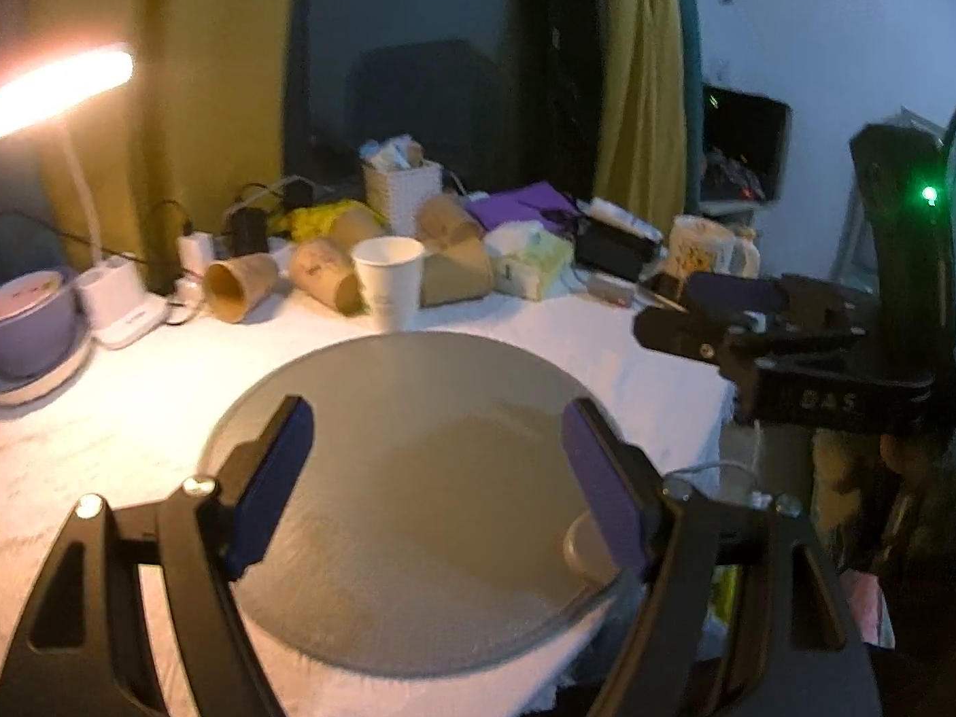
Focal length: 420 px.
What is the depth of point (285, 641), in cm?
14.8
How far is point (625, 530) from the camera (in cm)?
7.3
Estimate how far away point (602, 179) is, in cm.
110.5
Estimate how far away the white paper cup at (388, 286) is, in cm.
43.8
